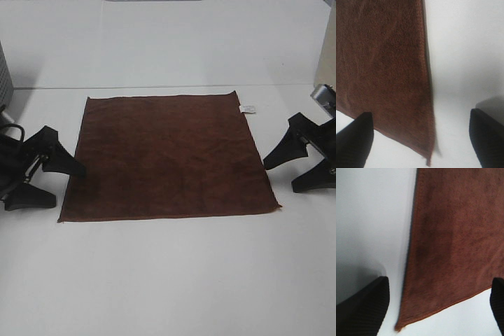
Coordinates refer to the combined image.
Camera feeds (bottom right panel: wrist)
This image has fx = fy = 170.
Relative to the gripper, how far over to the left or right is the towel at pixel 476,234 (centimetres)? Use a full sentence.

The arm's lateral step to align the jaws with the towel at pixel 476,234 is 4.2 centimetres to the right.

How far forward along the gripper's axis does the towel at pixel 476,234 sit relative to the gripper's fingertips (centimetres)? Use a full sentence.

Counting only the direction the gripper points, the towel at pixel 476,234 is ahead of the jaw tips by 8.5 centimetres.

